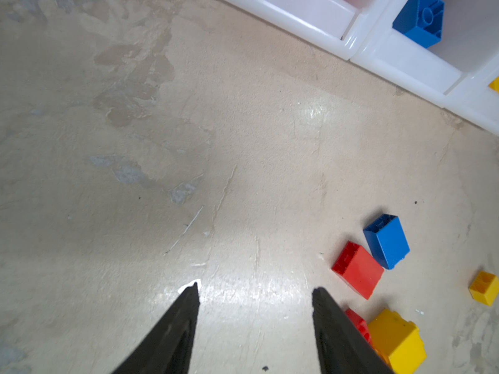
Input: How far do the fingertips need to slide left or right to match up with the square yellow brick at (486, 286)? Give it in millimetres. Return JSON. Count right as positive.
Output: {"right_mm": 277}
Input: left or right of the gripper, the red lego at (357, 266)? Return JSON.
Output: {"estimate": "right"}
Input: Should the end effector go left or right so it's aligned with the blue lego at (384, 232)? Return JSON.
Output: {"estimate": "right"}
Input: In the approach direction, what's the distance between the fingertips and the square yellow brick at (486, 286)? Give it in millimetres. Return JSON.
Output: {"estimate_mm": 107}
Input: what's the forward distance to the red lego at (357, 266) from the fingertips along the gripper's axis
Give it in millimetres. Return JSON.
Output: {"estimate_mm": 73}
